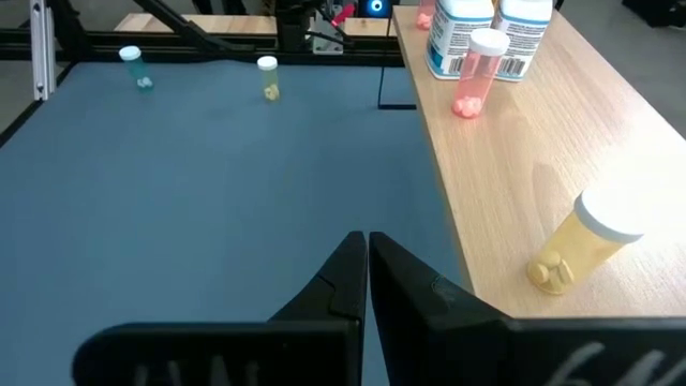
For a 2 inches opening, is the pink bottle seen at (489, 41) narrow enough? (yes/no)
yes
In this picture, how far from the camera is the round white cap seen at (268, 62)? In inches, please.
19.4
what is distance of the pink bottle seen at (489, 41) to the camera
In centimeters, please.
23.1
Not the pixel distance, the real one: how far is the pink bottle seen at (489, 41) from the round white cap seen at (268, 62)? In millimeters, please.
340
